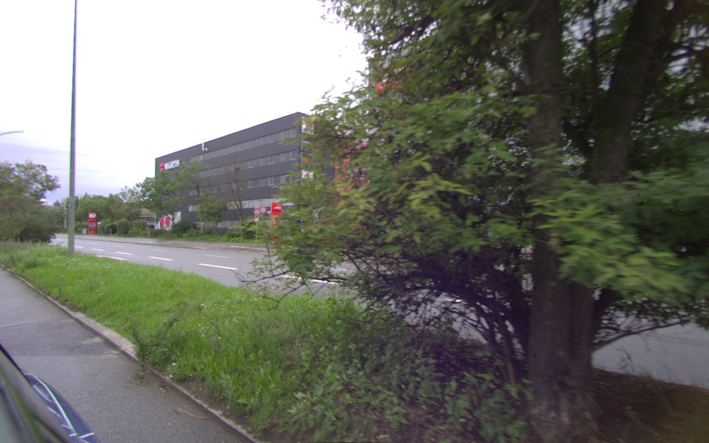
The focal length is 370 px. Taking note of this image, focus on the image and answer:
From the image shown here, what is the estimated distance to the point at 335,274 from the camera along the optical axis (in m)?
11.7

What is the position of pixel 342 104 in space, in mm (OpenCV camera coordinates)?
(-30, -528, 1725)

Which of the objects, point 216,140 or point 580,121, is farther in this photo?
point 216,140

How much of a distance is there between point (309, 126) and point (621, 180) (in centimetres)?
219

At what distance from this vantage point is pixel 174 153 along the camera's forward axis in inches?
2166

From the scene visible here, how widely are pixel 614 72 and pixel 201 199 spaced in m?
42.6

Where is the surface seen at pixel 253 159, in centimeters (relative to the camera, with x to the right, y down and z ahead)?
(-1059, -653, 4094)

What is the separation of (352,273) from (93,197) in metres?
87.2

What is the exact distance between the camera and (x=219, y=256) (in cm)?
1886

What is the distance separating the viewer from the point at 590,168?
1784mm

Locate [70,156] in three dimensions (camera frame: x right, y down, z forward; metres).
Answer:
(-9.56, -2.13, 12.66)

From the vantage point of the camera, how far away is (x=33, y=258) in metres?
11.0

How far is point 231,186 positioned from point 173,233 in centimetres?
1458

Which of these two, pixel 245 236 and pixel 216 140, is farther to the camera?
pixel 216 140

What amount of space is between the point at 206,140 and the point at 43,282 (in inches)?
1701

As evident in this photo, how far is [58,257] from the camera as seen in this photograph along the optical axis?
38.7ft

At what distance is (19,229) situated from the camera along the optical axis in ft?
66.2

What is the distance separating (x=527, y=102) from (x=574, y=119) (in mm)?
648

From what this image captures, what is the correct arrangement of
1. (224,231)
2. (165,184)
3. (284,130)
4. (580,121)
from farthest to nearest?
(165,184) → (224,231) → (580,121) → (284,130)

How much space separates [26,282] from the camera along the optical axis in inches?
349

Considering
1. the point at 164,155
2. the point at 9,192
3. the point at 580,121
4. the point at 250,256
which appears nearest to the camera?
the point at 580,121

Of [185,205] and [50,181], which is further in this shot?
[185,205]

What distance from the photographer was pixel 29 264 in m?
10.8
